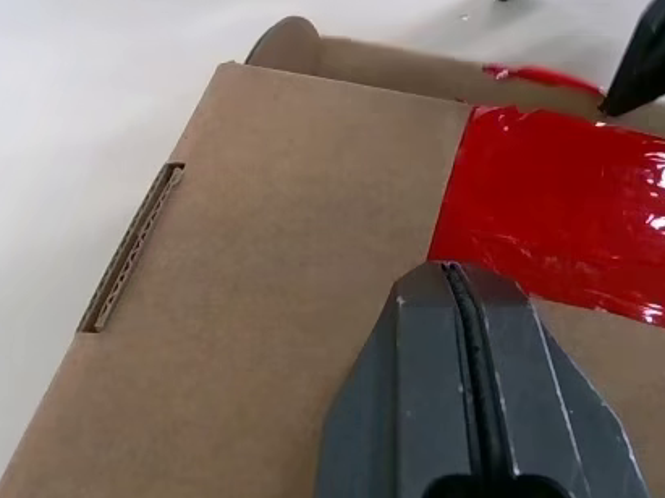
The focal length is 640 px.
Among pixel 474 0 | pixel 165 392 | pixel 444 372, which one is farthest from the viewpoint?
pixel 474 0

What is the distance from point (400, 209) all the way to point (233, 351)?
0.039 metres

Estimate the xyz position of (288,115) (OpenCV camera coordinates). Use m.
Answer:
(-0.009, -0.028, 0.135)

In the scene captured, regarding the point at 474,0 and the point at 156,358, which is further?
the point at 474,0

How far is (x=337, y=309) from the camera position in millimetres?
106

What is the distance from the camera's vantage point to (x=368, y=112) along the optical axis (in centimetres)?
13.3

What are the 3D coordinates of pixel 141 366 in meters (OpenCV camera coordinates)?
(-0.030, 0.019, 0.105)

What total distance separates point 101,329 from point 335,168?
0.050 metres

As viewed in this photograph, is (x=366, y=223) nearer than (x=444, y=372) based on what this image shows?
No

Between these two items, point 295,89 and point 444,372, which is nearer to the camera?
point 444,372

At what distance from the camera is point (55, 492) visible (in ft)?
0.306

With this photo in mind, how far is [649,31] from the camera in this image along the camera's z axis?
5.82 inches

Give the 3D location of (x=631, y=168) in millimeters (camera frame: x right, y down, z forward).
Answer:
(59, -16, 119)

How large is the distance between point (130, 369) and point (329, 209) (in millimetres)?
43

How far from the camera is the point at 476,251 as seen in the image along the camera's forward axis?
109mm

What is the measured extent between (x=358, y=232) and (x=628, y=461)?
6.5 centimetres

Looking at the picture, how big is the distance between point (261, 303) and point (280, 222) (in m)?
0.017

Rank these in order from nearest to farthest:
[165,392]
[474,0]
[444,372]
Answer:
[444,372], [165,392], [474,0]

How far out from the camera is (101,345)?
0.107 metres

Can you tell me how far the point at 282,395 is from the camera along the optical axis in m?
0.098

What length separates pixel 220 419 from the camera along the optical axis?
0.323 feet

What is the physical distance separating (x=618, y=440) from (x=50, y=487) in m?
0.076

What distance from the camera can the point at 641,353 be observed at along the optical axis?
9.7 centimetres
